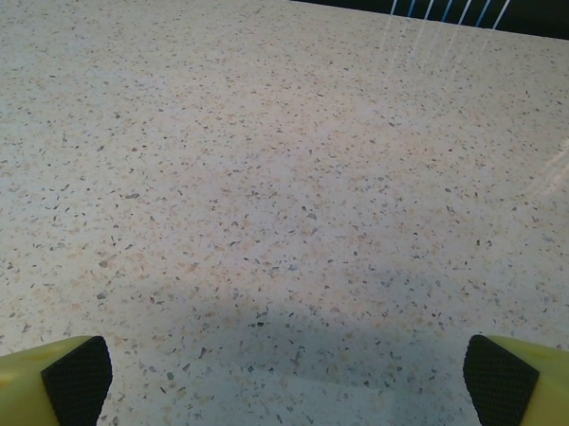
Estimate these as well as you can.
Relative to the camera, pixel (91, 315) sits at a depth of 6 in.
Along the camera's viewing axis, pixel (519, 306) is 7 in out.
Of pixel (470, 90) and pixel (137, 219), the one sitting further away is pixel (470, 90).
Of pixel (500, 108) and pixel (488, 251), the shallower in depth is pixel (488, 251).
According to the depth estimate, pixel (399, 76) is 12 in from the camera.
